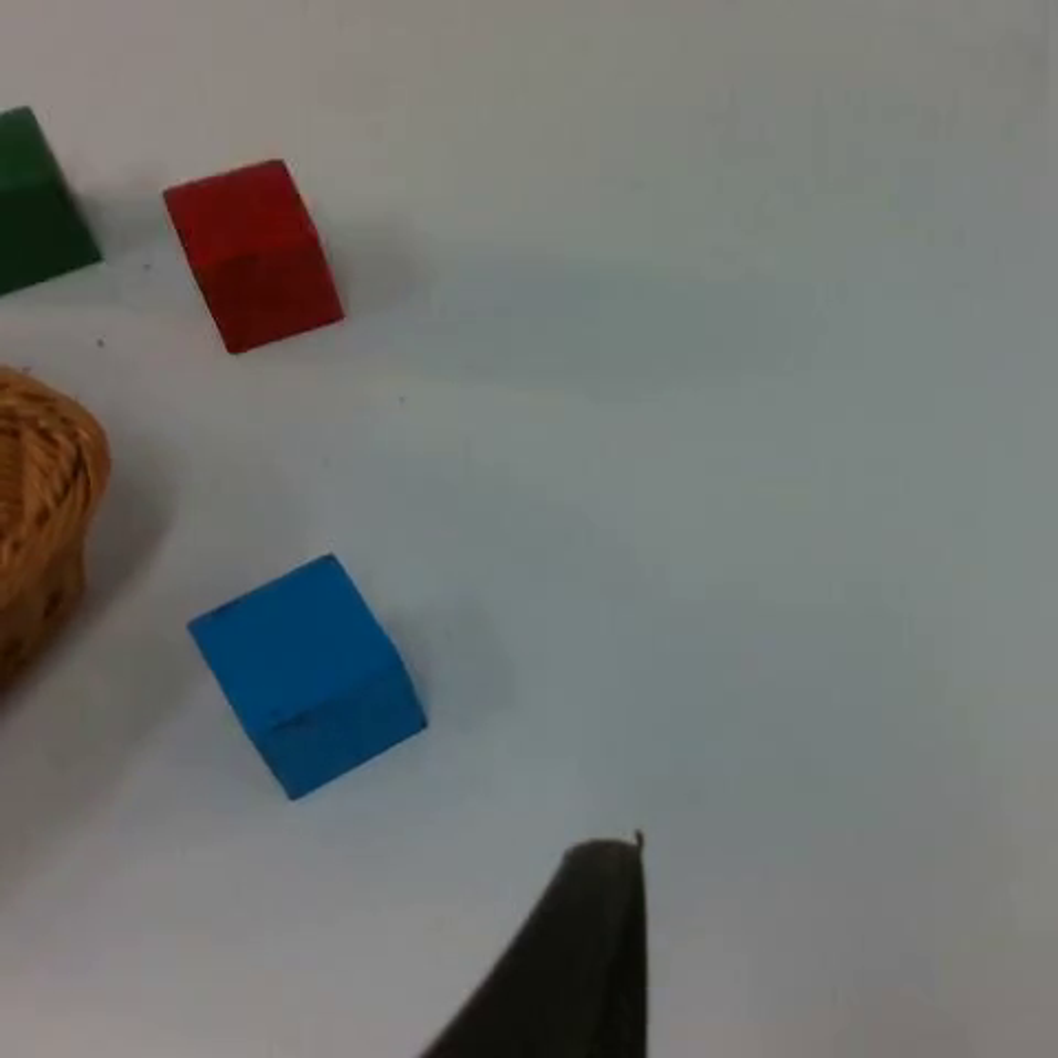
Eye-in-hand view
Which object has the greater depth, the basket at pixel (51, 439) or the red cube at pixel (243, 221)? the red cube
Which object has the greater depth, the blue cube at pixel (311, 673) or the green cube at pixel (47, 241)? the green cube
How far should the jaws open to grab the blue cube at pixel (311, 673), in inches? 1.9 in
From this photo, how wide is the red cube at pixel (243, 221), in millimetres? 47 mm
